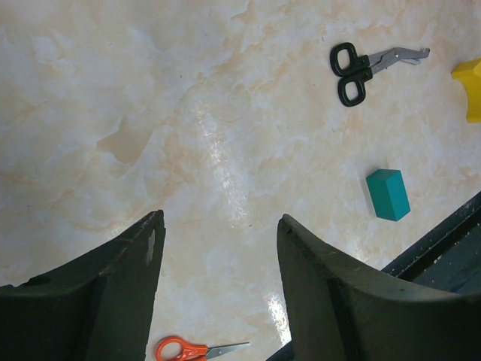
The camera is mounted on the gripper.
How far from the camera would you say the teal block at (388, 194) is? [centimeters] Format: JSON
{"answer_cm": 33.4}
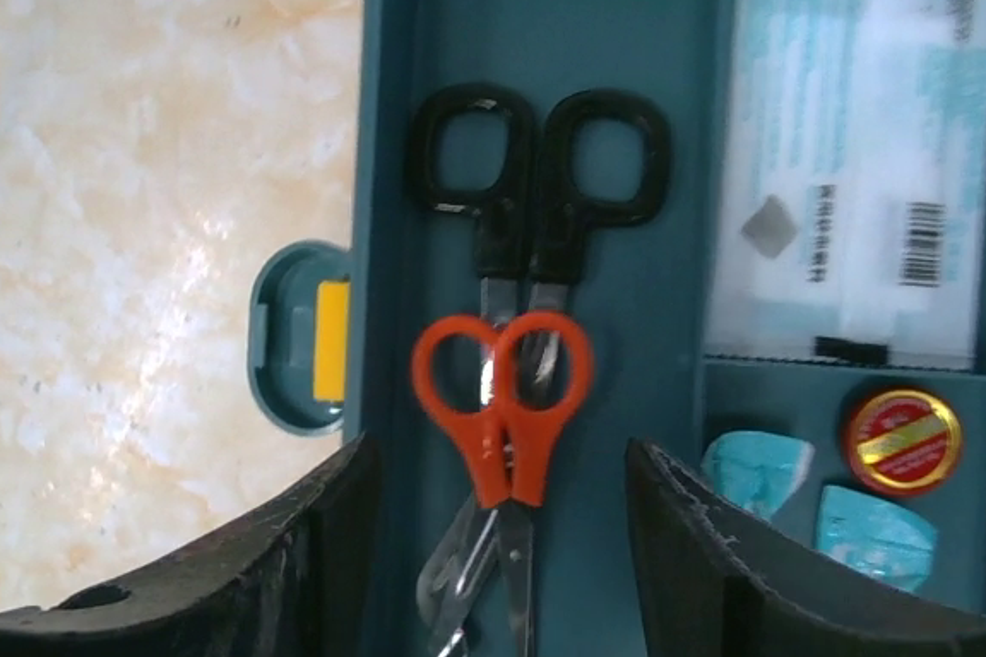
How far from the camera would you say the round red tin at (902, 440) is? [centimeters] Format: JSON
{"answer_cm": 17.1}
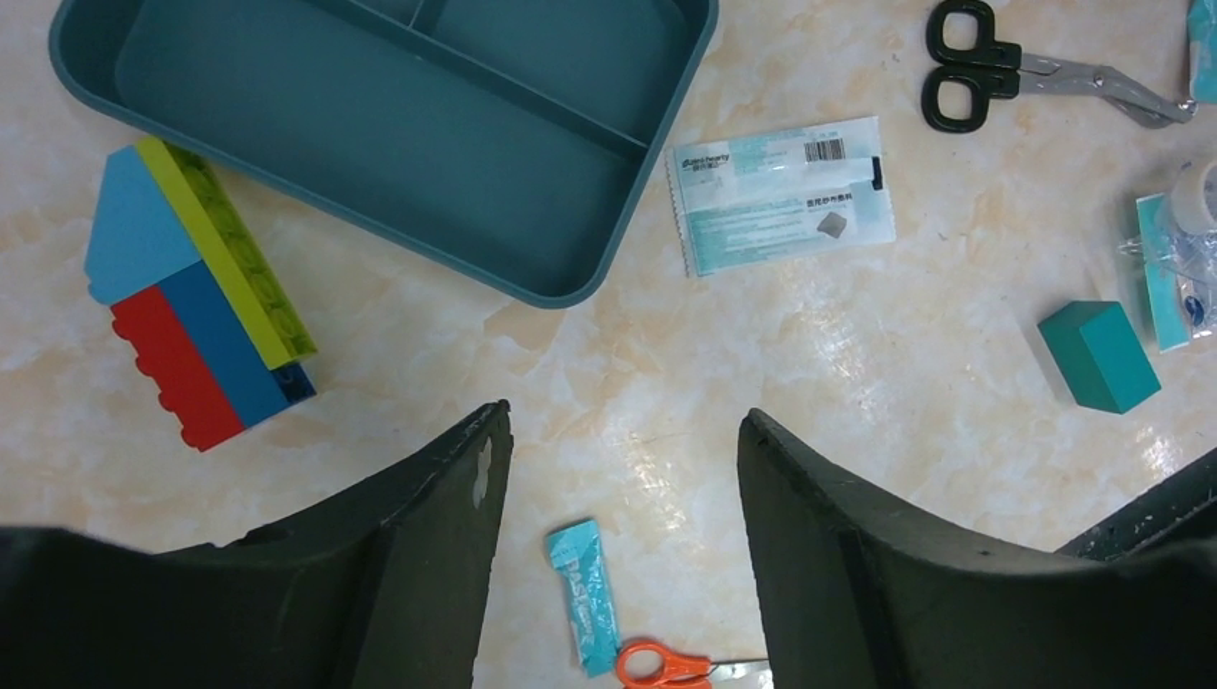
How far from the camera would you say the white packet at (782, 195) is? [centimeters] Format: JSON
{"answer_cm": 28.8}
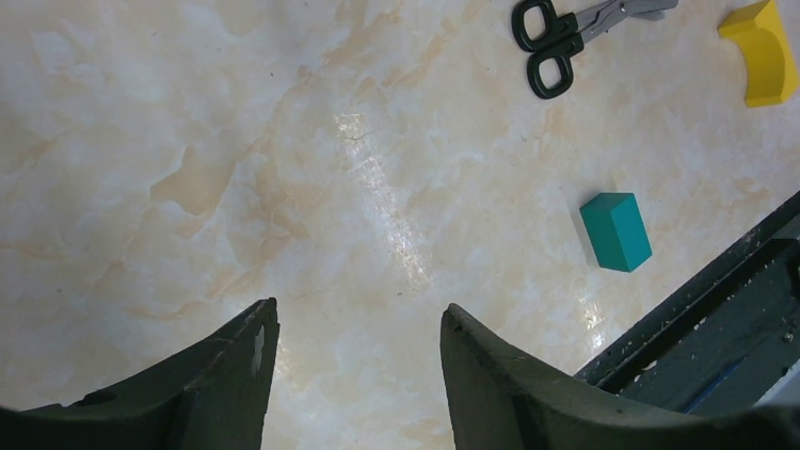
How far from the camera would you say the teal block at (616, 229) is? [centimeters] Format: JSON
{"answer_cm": 30.5}
